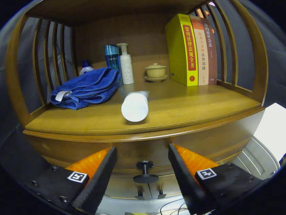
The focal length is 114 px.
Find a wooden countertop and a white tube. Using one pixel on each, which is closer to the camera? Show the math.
Wooden countertop: pixel (194, 108), depth ≈ 18.0 cm
White tube: pixel (135, 105), depth ≈ 15.3 cm
Depths: 15.3 < 18.0
Closer: white tube
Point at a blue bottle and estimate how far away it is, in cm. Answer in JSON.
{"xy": [112, 58], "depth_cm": 37.2}
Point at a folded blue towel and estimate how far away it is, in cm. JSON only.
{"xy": [86, 89], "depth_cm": 23.4}
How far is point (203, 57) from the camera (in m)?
0.284
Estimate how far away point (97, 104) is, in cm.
24.9
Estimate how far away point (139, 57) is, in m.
0.438
